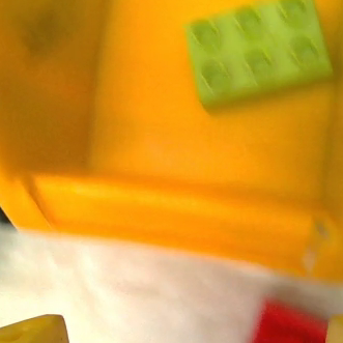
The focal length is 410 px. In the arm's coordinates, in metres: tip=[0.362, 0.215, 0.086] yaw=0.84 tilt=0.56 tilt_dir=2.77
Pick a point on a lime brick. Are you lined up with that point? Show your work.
Lime brick: pixel (262, 45)
Spot straight below the gripper: (235, 280)
Offset right in the picture ≈ 0.014 m
Offset up in the picture ≈ 0.088 m
Picture right, in the arm's axes = (cos(yaw), sin(yaw)) = (cos(0.84), sin(0.84)) = (0.667, 0.745)
Picture up, in the arm's axes = (-sin(yaw), cos(yaw)) = (-0.745, 0.667)
Move = offset right × picture right + offset up × picture up = 0.014 × (0.667, 0.745) + 0.088 × (-0.745, 0.667) = (-0.056, 0.069) m
Goal = tip + move = (0.362, 0.215) + (-0.056, 0.069) = (0.306, 0.284) m
Length of the move = √((-0.056)² + 0.069²) = 0.089 m
Lined up (within 0.02 m)? 0.089 ≥ 0.02, so no
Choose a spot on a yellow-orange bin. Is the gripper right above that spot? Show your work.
Yellow-orange bin: pixel (174, 208)
Spot straight below the gripper: (235, 280)
Offset right in the picture ≈ -0.013 m
Offset up in the picture ≈ 0.030 m
Picture right, in the arm's axes = (cos(yaw), sin(yaw)) = (cos(0.84), sin(0.84)) = (0.667, 0.745)
Picture up, in the arm's axes = (-sin(yaw), cos(yaw)) = (-0.745, 0.667)
Move = offset right × picture right + offset up × picture up = -0.013 × (0.667, 0.745) + 0.030 × (-0.745, 0.667) = (-0.031, 0.010) m
Goal = tip + move = (0.362, 0.215) + (-0.031, 0.010) = (0.331, 0.225) m
Length of the move = √((-0.031)² + 0.010²) = 0.033 m
Lined up (within 0.02 m)? 0.033 ≥ 0.02, so no
